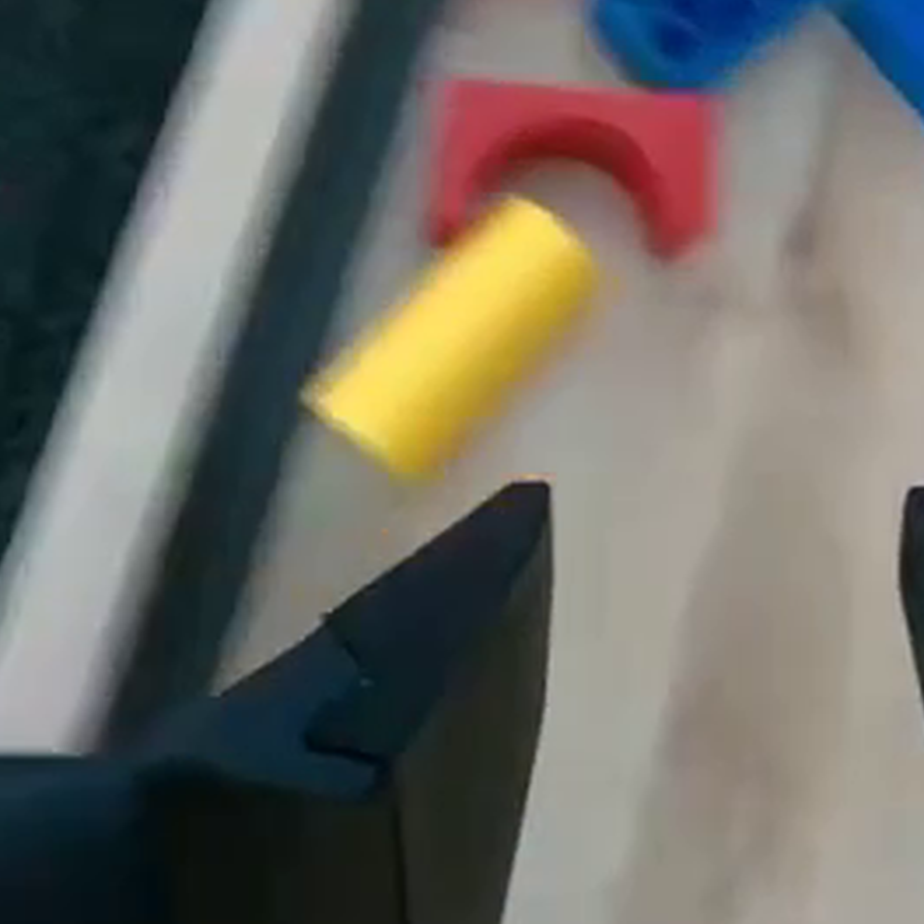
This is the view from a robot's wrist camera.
### Is the yellow cylinder block near (x=449, y=337) less broad than 1.6 cm? Yes or no?
no

### To bring the yellow cylinder block near (x=449, y=337) over to the red arch block near (x=579, y=106), does the robot need to move it down or up in the image?
up

